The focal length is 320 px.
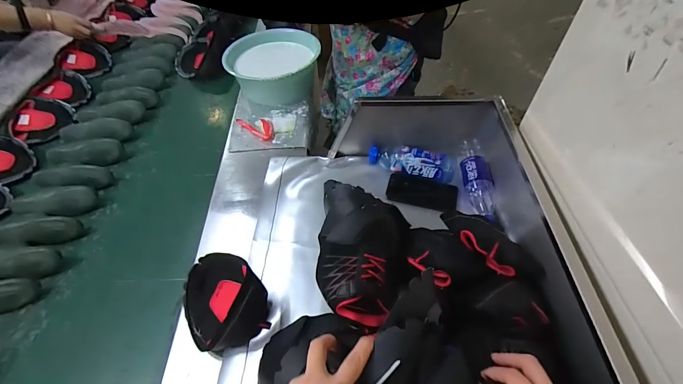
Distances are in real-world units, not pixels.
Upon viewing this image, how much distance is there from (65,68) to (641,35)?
1.532 m

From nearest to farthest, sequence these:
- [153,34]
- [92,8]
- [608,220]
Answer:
[608,220], [153,34], [92,8]

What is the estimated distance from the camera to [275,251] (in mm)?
721

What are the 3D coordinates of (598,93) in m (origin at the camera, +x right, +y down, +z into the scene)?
(0.368, -0.141, 0.461)

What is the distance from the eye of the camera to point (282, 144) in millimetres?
938

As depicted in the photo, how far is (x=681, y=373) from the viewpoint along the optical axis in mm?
370

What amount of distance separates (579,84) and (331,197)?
43.3 cm

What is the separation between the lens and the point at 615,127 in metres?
0.435

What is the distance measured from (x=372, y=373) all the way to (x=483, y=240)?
312 millimetres

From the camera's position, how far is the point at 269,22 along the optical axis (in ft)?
4.256

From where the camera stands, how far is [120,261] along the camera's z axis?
77.7 cm

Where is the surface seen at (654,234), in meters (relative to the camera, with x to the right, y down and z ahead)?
(0.376, 0.051, 0.387)

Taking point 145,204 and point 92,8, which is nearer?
point 145,204

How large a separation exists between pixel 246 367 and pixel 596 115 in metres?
0.698

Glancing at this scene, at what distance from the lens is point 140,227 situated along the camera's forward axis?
0.834 meters

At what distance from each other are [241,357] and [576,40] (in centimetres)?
76.7

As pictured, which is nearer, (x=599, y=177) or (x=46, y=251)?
(x=599, y=177)

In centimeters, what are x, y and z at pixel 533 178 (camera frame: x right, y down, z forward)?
(33.2, -2.4, 55.6)

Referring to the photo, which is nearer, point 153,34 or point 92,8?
point 153,34

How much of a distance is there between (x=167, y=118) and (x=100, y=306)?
587mm

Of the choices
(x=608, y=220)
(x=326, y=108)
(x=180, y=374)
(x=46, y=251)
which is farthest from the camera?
(x=326, y=108)

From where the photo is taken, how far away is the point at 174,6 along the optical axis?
1.484 metres

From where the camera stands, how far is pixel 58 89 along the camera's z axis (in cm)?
110.5
